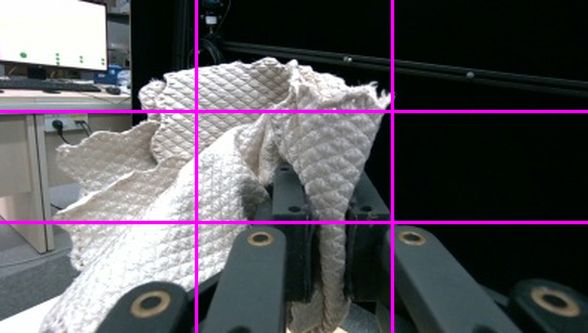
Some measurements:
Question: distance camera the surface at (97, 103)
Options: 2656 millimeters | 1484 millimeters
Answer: 1484 millimeters

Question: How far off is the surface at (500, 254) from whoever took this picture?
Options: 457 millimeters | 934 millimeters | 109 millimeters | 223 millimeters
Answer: 934 millimeters

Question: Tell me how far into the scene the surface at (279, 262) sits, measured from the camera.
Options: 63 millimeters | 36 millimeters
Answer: 63 millimeters

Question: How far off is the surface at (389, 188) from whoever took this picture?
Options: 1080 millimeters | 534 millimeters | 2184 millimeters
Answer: 1080 millimeters

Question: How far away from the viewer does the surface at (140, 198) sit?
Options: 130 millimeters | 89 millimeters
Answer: 130 millimeters

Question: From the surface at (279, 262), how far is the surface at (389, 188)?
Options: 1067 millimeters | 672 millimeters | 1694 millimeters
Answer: 1067 millimeters

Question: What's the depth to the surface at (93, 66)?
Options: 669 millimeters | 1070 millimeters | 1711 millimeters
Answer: 1711 millimeters

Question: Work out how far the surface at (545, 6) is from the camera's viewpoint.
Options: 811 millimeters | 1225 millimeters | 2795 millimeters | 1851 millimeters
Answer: 811 millimeters

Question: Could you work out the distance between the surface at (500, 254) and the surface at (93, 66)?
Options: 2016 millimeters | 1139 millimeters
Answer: 2016 millimeters

